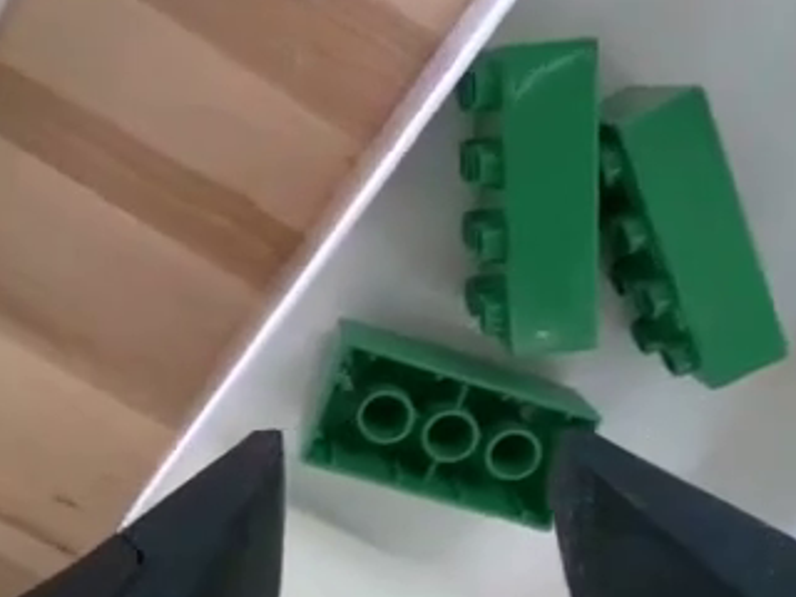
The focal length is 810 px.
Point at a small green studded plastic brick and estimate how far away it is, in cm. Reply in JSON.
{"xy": [687, 274], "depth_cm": 17.5}
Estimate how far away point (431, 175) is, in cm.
19.7
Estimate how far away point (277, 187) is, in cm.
20.0
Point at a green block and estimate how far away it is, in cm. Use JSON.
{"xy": [439, 424], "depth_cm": 20.0}
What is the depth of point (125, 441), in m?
0.215
